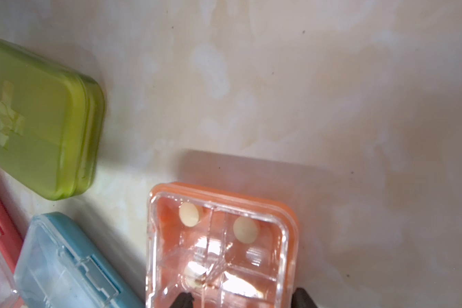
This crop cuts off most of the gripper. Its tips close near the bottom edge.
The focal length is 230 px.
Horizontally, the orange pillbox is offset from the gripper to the left.
